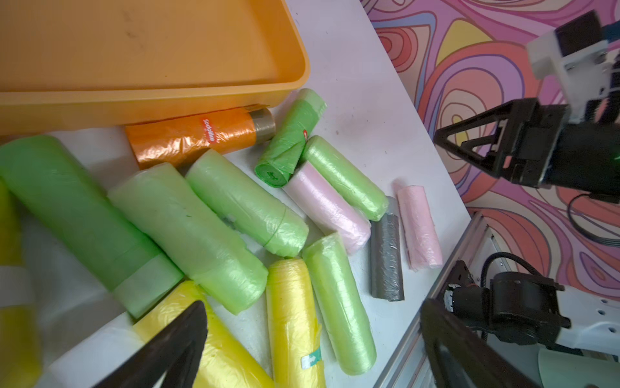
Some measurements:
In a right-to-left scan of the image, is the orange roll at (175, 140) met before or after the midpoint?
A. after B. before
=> A
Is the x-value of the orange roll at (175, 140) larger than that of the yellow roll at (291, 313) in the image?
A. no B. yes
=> A
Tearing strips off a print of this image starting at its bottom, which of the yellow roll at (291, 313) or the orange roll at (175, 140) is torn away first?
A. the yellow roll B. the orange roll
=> A
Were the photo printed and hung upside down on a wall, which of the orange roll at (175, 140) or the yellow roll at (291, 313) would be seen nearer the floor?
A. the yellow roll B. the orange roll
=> B
